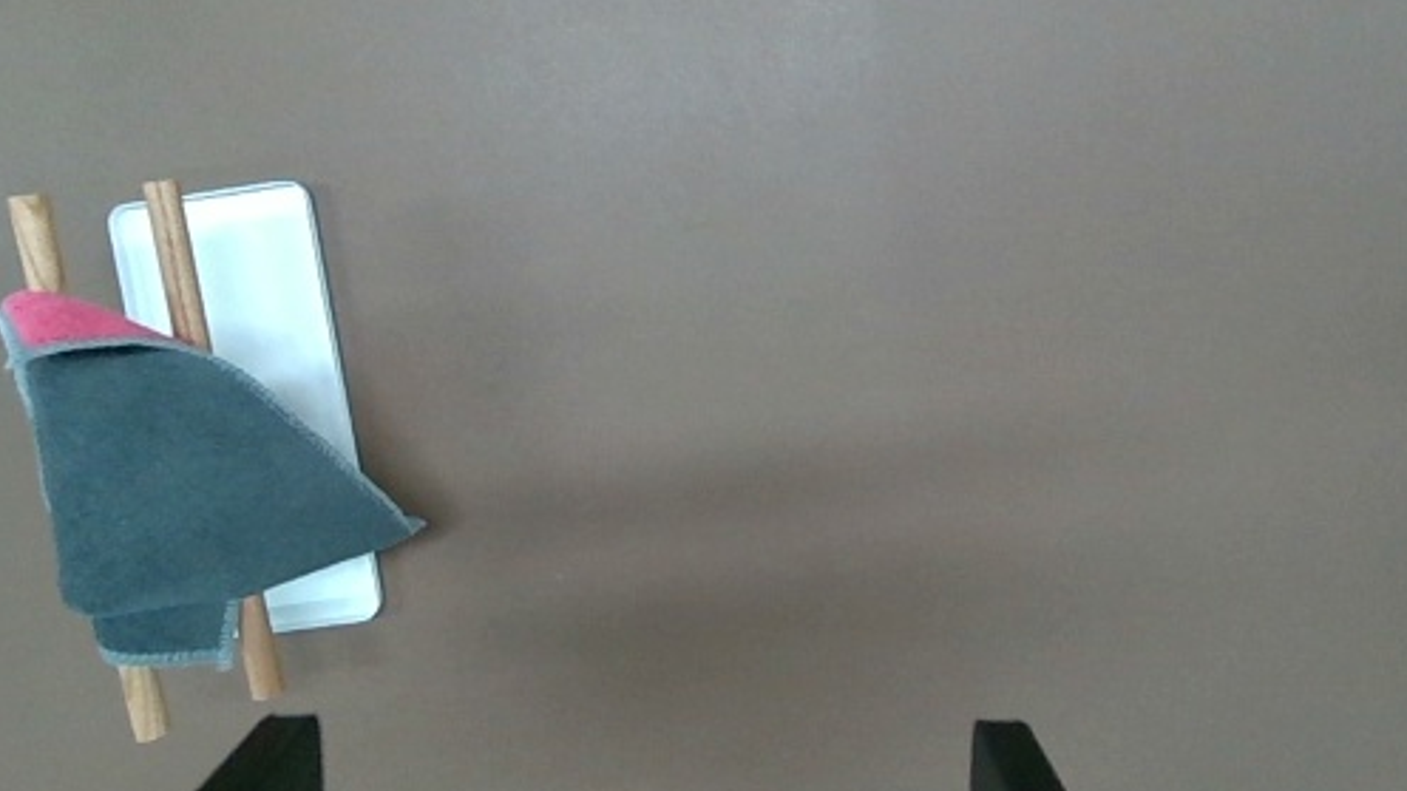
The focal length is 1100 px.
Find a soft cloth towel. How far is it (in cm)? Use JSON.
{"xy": [194, 497], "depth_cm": 47.5}
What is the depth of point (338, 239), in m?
0.579
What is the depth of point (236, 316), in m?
0.579
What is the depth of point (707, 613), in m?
0.603
